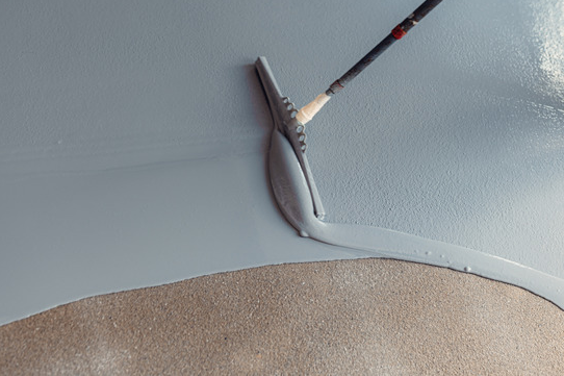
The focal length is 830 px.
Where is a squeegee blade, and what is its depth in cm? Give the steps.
Position in the image: (288, 131)
Edge pixels: (261, 56), (317, 217)
Apparent span = sqrt((317 - 261)^2 + (217 - 56)^2) = 170 px
Actual span: about 38.9 cm
Distance = focal length * actual span / apparent span = 830 * 38.9 / 170 = 189.9 cm
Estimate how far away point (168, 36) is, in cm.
206.7
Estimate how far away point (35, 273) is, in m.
1.676
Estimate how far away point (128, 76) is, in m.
1.977
